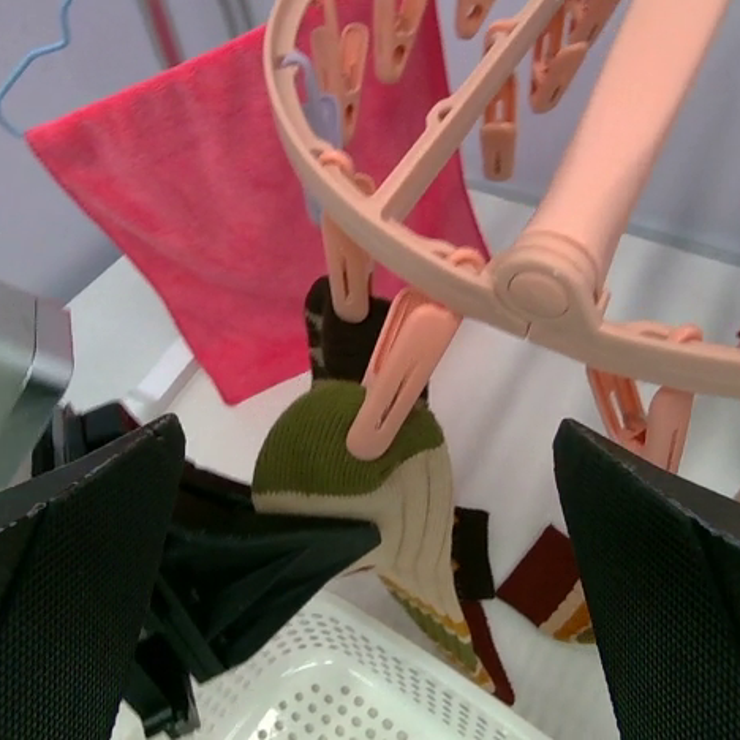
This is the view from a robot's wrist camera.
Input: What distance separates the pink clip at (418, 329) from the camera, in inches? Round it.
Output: 8 inches or so.
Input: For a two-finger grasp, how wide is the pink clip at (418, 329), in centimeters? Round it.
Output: I'd say 2 centimeters.
